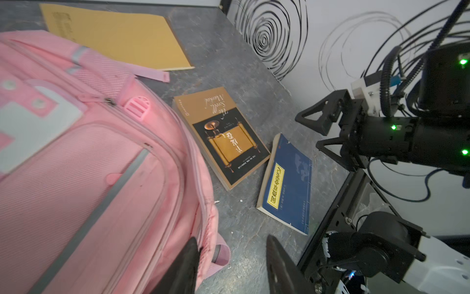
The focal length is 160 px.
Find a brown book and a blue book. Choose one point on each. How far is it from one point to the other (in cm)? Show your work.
Brown book: pixel (234, 150), depth ≈ 35.7 cm
Blue book: pixel (284, 193), depth ≈ 36.6 cm
Difference across the image ≈ 14.4 cm
Depth difference = 36.6 − 35.7 = 0.9 cm
Distance = √(difference across the image² + depth difference²) = √(14.4² + 0.9²) = 14.4 cm
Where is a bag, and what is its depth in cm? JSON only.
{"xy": [106, 198], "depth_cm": 20.3}
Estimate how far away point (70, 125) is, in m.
0.221
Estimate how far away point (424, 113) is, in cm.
19.5
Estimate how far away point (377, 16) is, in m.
0.390
